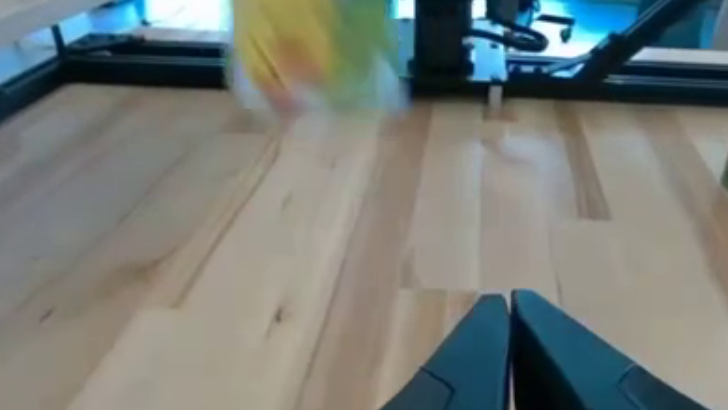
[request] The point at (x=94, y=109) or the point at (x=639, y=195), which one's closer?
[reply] point at (x=639, y=195)
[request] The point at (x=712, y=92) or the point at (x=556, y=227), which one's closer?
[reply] point at (x=556, y=227)
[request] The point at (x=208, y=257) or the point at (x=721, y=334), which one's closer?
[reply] point at (x=721, y=334)
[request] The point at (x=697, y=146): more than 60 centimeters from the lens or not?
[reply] No.
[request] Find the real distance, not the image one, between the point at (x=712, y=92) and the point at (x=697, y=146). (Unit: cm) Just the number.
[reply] 10.0
